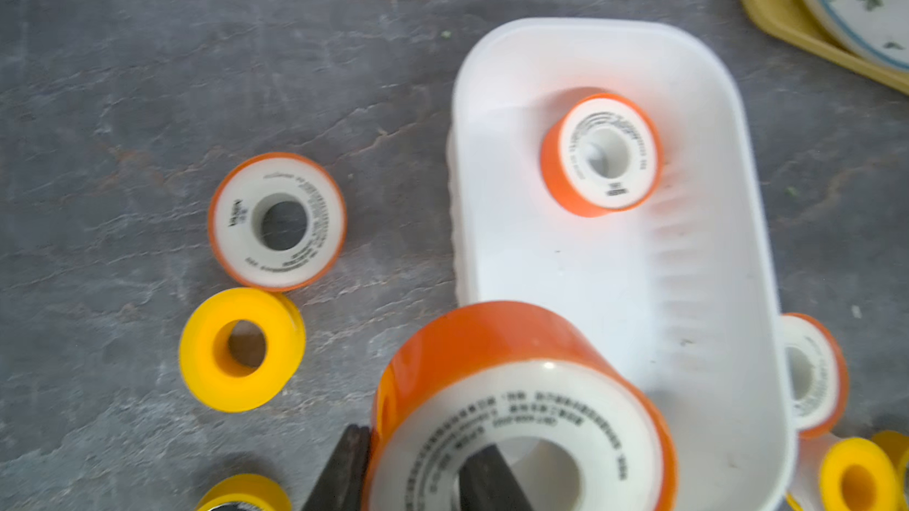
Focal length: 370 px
Prompt: In image pixel coordinates, with x growing rightward, does the orange spool located at (600, 149) have a smaller x value than the yellow spool located at (228, 385)? Format: JSON
Response: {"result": "no"}

Prompt: To push the yellow tray located at (772, 0) off the nearer of the photo's left and right edges, which side of it do I poke, left or right? Format: JSON
Response: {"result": "left"}

Prompt: If a sheet slid horizontally across the camera's lens and covered the orange spool located at (600, 149) before the yellow spool located at (228, 385), which side did it come in from, left or right? Format: JSON
Response: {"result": "right"}

Prompt: If a loop walks image rows from top to bottom, which of the orange spool located at (600, 149) or the yellow spool located at (228, 385) does it hit last? Format: JSON
Response: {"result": "the yellow spool"}

